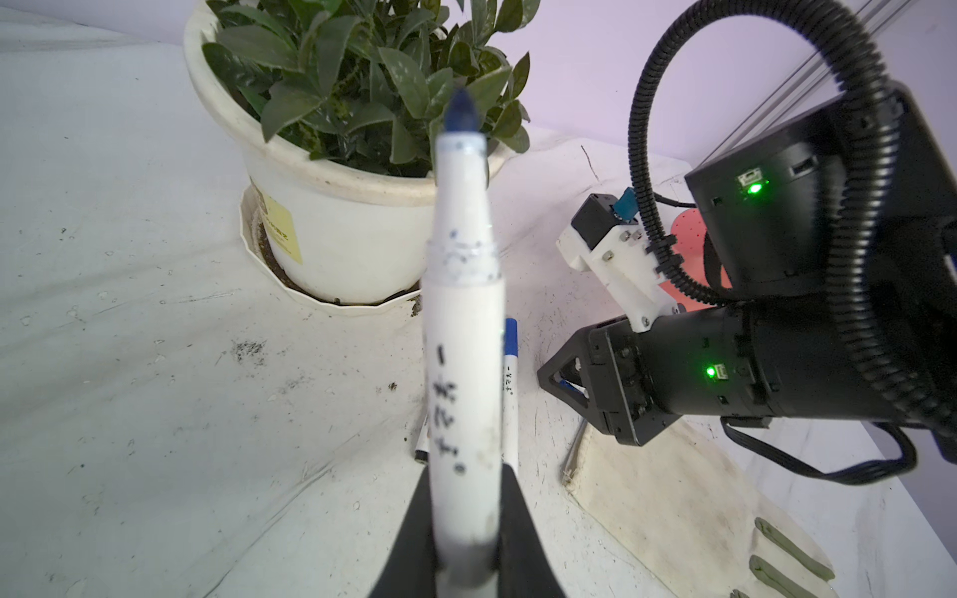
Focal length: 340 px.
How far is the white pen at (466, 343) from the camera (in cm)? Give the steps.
True size: about 1.2 cm
Endpoints: (425, 343), (502, 343)
Apparent size = 502 - 425 = 77 px
Depth = focal length * true size / apparent size = 340 * 1.2 / 77 = 5.3 cm
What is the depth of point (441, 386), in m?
0.053
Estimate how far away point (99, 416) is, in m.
0.186
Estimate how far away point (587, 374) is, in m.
0.212
